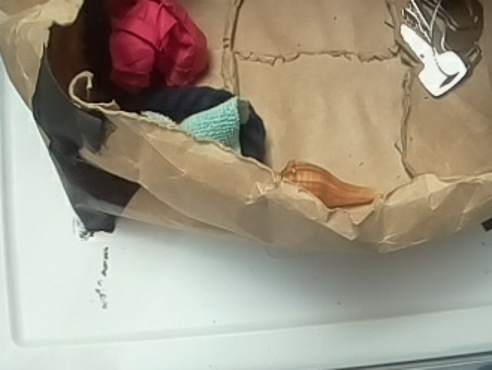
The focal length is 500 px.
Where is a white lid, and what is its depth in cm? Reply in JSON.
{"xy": [325, 306], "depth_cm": 28.5}
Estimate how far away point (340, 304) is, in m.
0.285
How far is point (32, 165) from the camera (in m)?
0.297
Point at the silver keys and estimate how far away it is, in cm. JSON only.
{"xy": [440, 35], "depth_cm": 29.5}
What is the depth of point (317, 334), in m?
0.283
